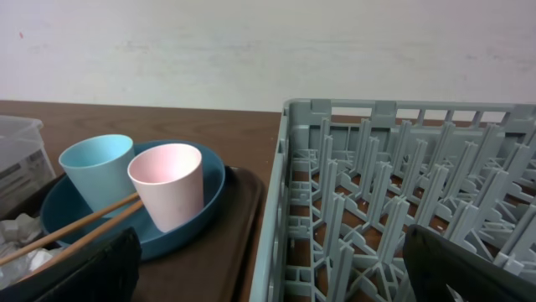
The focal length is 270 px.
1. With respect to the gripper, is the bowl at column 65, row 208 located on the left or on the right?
left
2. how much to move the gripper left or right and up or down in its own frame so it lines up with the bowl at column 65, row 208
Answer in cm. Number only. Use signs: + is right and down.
[-23.1, 11.9]
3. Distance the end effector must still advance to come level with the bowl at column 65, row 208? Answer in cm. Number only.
18.1
